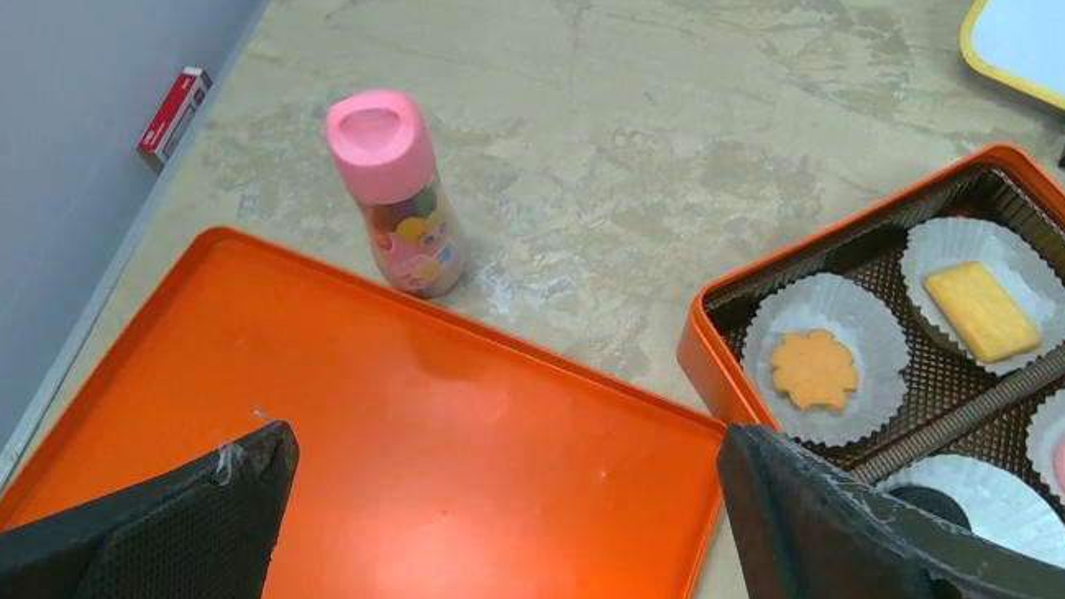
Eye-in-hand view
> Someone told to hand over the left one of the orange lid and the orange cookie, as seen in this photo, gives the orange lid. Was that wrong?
No.
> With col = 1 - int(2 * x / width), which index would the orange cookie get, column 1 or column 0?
Column 0.
